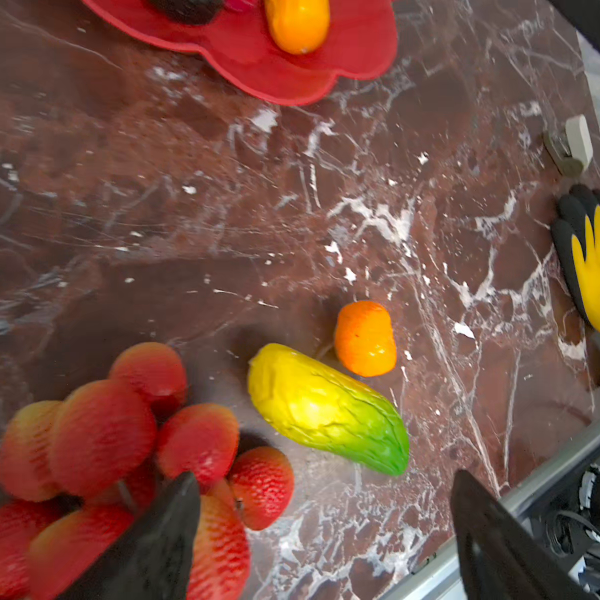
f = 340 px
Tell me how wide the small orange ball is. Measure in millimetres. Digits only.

41

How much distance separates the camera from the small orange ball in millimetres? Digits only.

222

